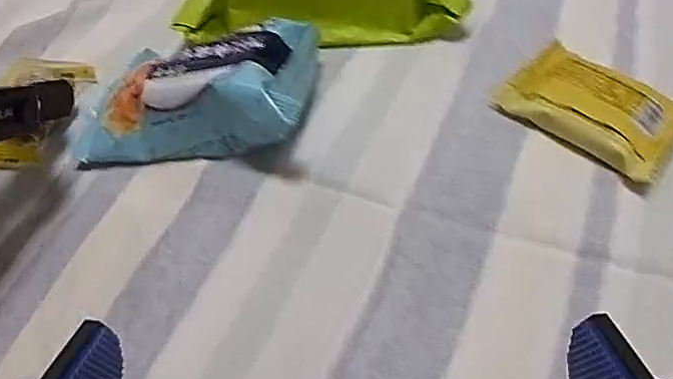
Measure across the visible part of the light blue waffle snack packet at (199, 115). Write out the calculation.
Actual span ≈ 4.9 cm
Edges: (183, 47), (210, 157)
Apparent span = √((210 − 183)² + (157 − 47)²) = 113 px
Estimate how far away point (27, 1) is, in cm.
39.4
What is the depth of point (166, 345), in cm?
19.7
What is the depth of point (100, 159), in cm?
25.9
